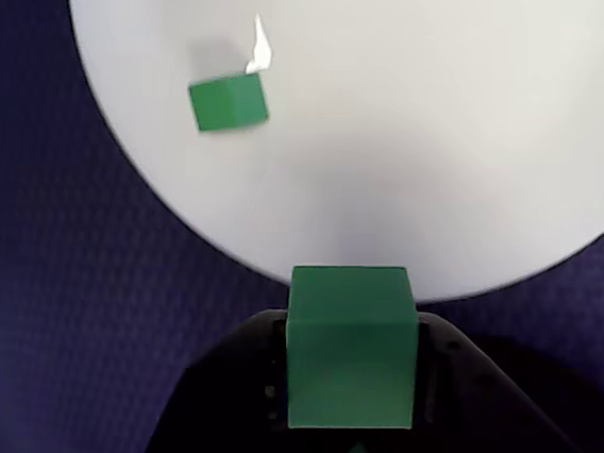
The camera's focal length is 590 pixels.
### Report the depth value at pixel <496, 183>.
8.2 inches

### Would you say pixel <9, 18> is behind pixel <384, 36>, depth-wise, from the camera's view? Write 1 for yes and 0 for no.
1

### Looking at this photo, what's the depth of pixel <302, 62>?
9.2 inches

